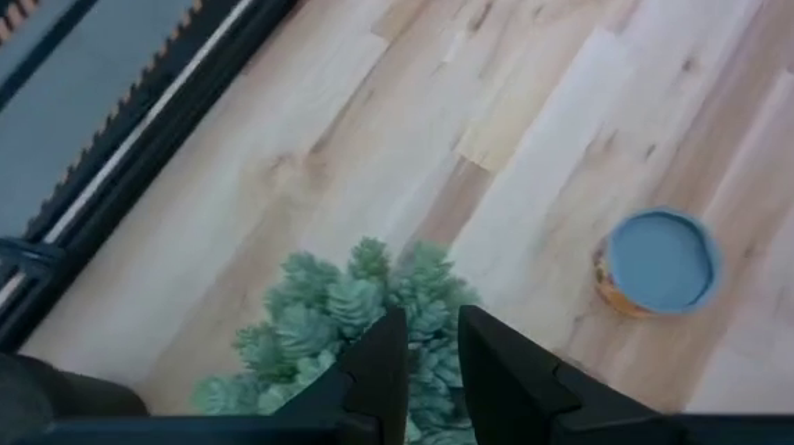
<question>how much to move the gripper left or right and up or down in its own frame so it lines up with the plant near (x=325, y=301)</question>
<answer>Go 0.039 m left and 0.033 m down.</answer>
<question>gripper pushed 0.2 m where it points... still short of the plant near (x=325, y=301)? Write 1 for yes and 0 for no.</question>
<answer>0</answer>
